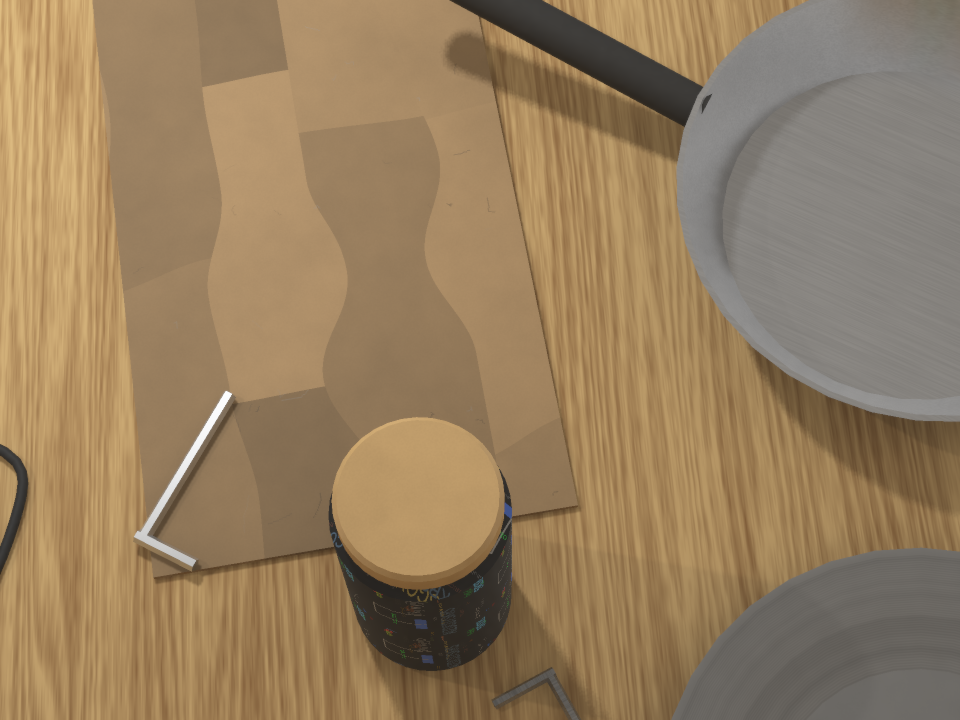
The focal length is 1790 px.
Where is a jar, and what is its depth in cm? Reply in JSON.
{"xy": [424, 542], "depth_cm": 69.5}
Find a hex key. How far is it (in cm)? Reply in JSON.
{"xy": [176, 485], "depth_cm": 85.6}
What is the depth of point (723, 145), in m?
0.913
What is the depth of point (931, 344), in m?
0.884
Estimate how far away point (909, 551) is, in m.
0.825
